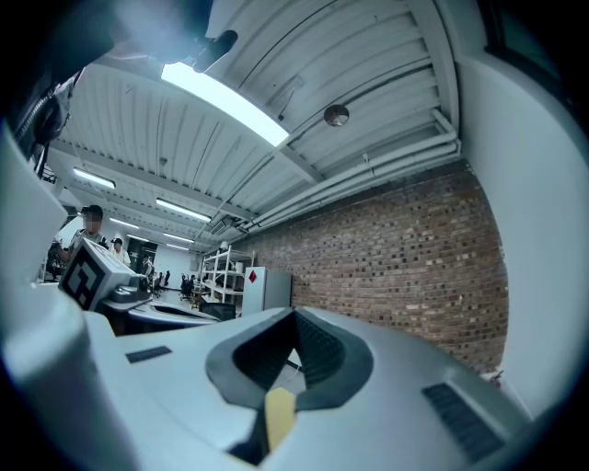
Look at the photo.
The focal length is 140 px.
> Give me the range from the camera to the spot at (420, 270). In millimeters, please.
1036
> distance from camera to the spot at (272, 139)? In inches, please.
42
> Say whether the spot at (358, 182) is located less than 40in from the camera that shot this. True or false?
False.
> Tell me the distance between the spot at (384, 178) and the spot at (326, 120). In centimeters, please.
96
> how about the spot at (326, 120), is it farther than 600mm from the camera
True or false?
True.
